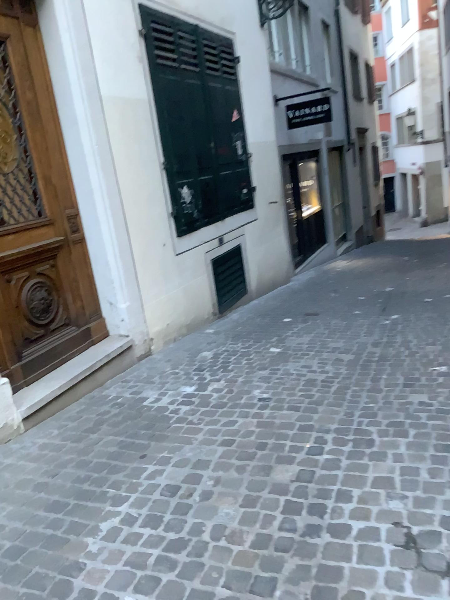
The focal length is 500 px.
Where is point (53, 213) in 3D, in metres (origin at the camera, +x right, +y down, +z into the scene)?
(-1.21, -0.57, 3.56)

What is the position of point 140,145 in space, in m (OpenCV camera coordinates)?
(-0.68, -1.22, 4.11)

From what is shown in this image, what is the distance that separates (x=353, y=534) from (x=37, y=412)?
2.15 meters

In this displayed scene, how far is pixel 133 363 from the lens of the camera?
13.0ft

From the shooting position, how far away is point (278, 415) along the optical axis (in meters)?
2.83

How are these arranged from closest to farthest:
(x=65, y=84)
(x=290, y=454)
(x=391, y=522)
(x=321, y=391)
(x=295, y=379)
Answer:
(x=391, y=522) < (x=290, y=454) < (x=321, y=391) < (x=295, y=379) < (x=65, y=84)

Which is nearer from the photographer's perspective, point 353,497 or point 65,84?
point 353,497

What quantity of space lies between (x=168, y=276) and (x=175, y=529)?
9.19ft

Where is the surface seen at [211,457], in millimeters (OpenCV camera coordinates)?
(-63, 800, 2443)

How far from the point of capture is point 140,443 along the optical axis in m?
2.66

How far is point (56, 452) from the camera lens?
265 centimetres

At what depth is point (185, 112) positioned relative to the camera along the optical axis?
4.77 m

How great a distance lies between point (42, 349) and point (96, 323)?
61 centimetres

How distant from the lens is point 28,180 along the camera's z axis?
3.36 meters

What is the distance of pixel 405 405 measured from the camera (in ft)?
9.00

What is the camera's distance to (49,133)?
3.52 m

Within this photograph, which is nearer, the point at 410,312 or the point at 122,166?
the point at 122,166

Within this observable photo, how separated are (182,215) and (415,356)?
94.8 inches

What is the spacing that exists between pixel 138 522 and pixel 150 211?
279 cm

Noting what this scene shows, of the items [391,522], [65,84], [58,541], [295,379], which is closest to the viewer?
[391,522]

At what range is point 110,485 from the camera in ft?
7.54

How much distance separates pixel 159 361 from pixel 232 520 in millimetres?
2137

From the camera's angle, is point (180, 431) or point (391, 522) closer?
point (391, 522)
